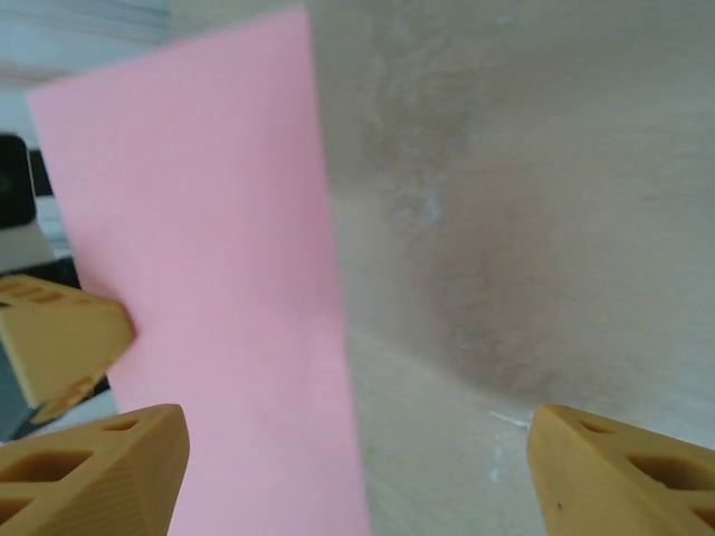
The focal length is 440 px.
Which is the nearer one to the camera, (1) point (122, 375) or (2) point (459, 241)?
(1) point (122, 375)

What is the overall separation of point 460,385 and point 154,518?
0.550ft

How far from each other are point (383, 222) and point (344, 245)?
46 millimetres

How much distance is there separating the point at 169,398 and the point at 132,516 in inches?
3.64

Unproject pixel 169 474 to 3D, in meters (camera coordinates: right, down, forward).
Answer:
(-0.037, 0.042, 0.087)

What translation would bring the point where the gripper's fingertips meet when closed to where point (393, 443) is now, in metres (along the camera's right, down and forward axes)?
(0.024, 0.078, 0.181)

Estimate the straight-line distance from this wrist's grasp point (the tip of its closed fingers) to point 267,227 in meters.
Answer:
0.062

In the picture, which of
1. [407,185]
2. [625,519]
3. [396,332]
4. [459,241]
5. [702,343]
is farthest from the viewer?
[396,332]

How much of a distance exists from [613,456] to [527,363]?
4.86 inches

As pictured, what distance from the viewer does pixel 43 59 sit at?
57.4cm

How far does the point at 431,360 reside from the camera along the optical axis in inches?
9.36

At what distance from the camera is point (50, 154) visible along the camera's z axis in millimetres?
149

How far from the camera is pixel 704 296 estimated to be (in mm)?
132

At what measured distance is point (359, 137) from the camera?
0.890 ft

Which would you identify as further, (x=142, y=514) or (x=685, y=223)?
(x=685, y=223)

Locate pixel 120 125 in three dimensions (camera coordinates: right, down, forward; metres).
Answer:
(-0.072, -0.043, 0.134)

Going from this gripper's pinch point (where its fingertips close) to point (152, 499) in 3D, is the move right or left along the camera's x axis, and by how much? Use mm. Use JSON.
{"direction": "left", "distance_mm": 38}

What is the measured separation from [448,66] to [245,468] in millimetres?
196

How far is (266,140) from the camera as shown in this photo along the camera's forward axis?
0.385ft

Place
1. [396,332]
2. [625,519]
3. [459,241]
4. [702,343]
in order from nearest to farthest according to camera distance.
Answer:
[625,519] < [702,343] < [459,241] < [396,332]

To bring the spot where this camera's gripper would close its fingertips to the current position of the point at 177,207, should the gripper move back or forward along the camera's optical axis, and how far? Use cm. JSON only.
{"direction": "forward", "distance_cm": 4.1}

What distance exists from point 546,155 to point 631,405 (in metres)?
0.096

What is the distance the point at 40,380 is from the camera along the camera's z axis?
143 mm

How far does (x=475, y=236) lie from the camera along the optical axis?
204 millimetres

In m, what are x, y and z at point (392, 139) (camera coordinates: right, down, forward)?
(0.021, -0.070, 0.245)

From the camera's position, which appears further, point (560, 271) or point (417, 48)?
point (417, 48)

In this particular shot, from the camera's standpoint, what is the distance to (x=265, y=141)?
118 mm
